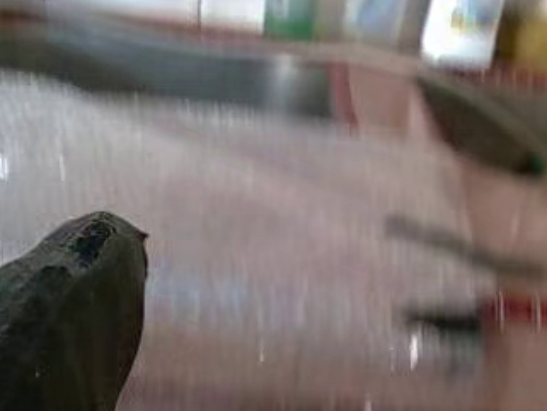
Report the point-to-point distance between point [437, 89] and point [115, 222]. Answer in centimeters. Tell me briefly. About 71.0 cm apart.
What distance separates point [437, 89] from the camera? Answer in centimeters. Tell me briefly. Close to 76.1 cm.
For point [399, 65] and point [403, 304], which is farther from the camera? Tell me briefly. That's point [399, 65].
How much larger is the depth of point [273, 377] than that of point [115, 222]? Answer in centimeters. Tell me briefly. Around 24.8 cm deeper.
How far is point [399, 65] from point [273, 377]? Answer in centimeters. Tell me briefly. ~49.6 cm
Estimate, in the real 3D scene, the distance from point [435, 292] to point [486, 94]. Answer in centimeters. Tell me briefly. Just about 51.0 cm.
